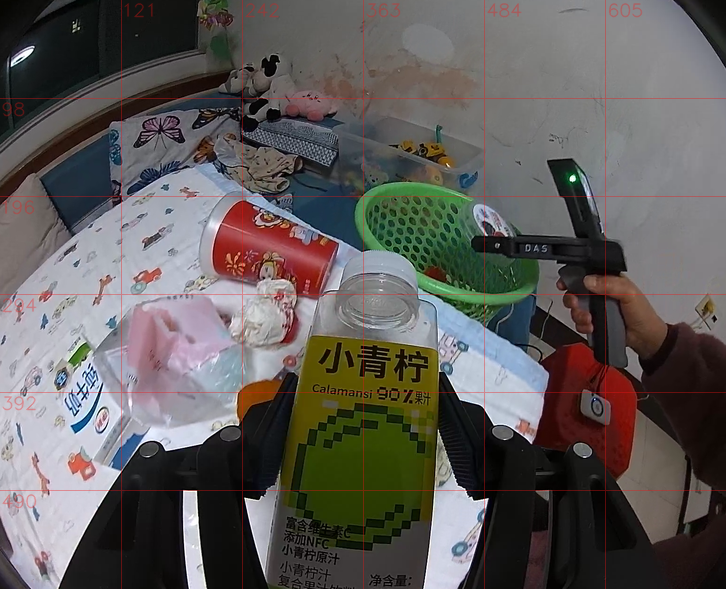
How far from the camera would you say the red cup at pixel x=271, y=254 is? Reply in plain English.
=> About 23.6 cm.
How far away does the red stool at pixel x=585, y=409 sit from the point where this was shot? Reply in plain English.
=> It's about 40.7 cm away.
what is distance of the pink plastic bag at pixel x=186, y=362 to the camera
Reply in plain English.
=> 19.1 cm, roughly.
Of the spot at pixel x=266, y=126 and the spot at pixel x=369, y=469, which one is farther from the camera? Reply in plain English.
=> Farther: the spot at pixel x=266, y=126
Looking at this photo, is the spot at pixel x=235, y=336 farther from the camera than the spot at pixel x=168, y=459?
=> Yes
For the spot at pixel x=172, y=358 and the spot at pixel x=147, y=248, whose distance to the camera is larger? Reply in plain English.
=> Looks like the spot at pixel x=147, y=248.
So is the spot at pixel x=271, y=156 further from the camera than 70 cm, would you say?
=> Yes
